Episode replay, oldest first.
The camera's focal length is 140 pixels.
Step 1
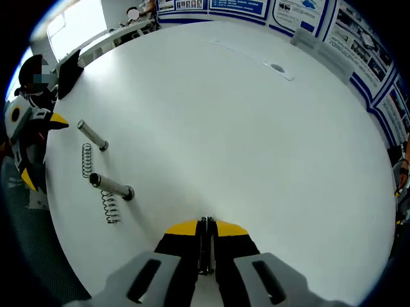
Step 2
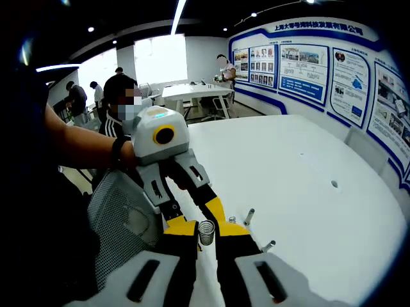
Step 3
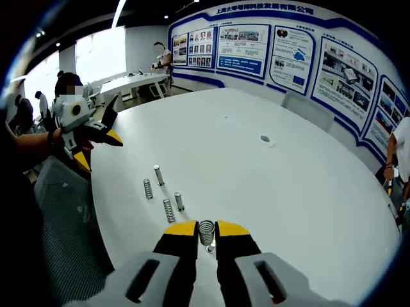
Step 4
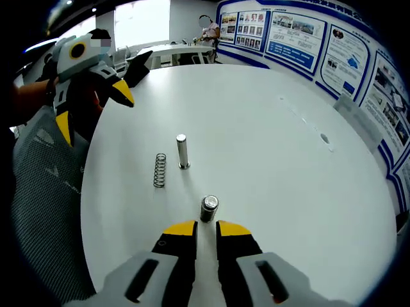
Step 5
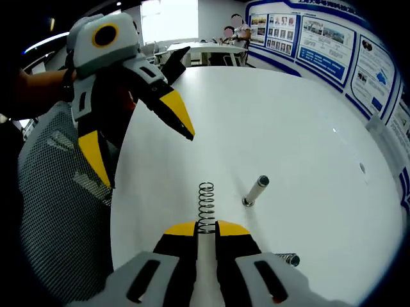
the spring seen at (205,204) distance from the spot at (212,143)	10.4 centimeters
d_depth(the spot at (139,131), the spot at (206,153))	3.6 centimeters
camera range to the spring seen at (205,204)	16.2 centimeters
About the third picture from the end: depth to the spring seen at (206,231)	11.1 centimeters
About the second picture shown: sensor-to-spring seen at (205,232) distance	11.2 centimeters
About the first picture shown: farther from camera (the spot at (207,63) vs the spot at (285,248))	the spot at (207,63)
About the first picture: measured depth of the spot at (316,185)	13.7 centimeters
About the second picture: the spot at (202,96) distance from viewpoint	201.5 centimeters
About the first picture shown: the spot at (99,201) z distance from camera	12.0 centimeters
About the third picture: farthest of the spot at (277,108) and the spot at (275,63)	the spot at (275,63)
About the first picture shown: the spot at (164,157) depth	14.7 centimeters
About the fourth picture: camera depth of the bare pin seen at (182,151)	16.8 centimeters
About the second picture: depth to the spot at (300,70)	161.5 centimeters
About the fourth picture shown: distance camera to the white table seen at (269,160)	21.8 centimeters
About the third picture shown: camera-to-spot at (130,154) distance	38.4 centimeters
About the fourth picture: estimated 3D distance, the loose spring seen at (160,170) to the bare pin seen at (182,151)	5.0 centimeters
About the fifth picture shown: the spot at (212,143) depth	22.5 centimeters
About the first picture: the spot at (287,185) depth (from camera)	13.7 centimeters
